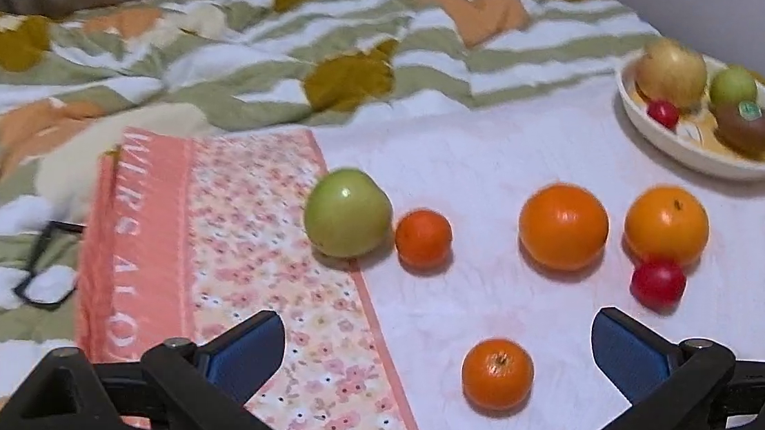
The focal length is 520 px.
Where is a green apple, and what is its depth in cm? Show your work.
Position in the image: (348, 214)
Endpoints: (313, 246), (378, 187)
Apparent size = √((378 − 313)² + (246 − 187)²) = 88 px
Actual size ≈ 5.4 cm
Distance from the camera = focal length × actual size ÷ apparent size = 520 × 5.4 ÷ 88 = 31.9 cm
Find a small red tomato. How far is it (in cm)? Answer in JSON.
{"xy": [659, 283], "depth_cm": 29.3}
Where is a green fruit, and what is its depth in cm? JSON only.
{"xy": [732, 86], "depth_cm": 43.9}
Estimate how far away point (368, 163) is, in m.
0.396
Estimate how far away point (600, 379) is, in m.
0.268
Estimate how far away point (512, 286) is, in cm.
31.5
